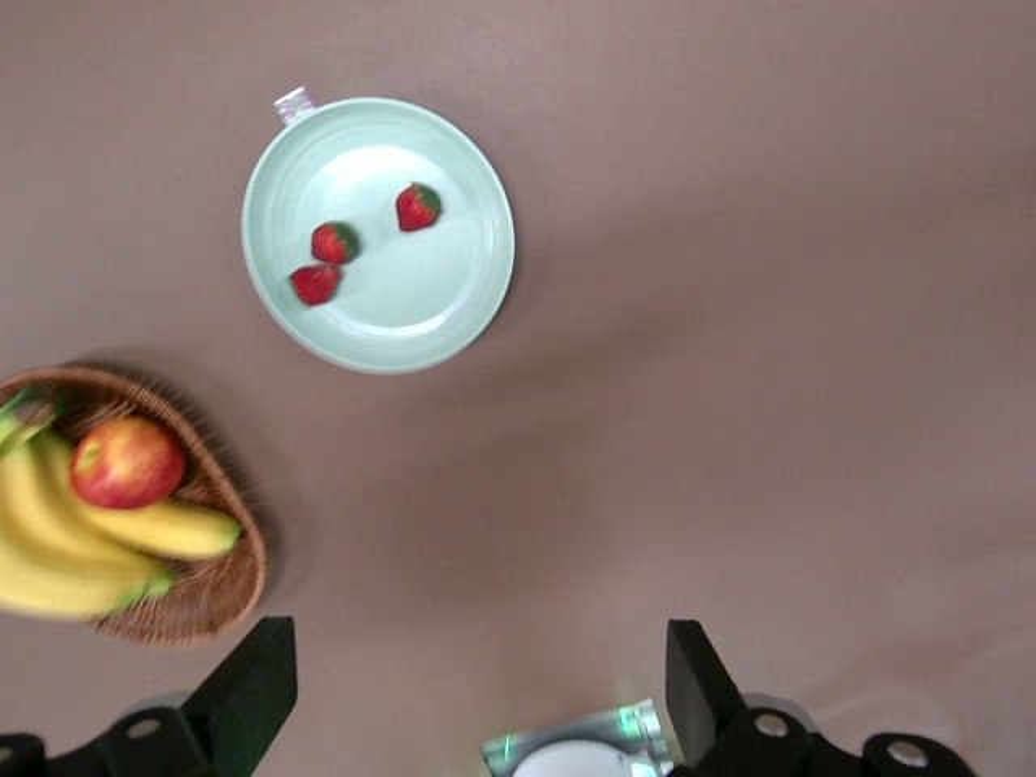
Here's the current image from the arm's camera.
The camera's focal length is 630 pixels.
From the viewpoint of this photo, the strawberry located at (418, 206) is 44.3 cm away.
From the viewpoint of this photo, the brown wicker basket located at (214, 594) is 58.0 cm away.
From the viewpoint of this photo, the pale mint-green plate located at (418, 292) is 49.1 cm away.
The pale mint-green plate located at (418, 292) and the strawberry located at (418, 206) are 7.2 cm apart.
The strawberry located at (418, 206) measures 3.0 cm across.
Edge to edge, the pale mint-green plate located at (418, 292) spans 19.8 cm.
